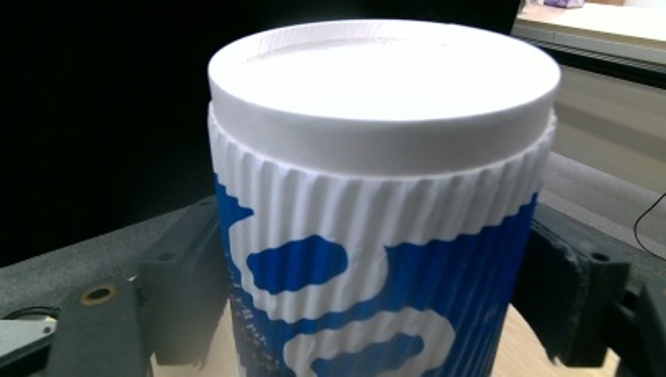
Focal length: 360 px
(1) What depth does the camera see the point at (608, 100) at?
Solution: 1.302 m
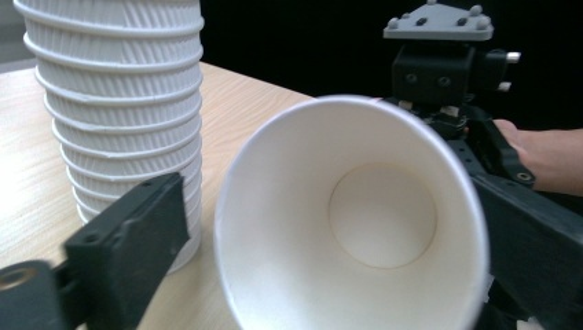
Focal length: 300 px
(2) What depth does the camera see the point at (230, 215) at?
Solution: 0.096 m
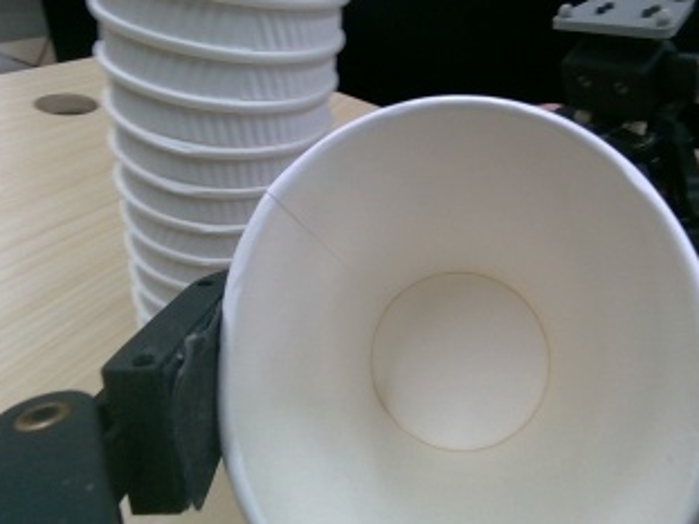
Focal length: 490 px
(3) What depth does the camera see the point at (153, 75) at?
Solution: 0.148 m
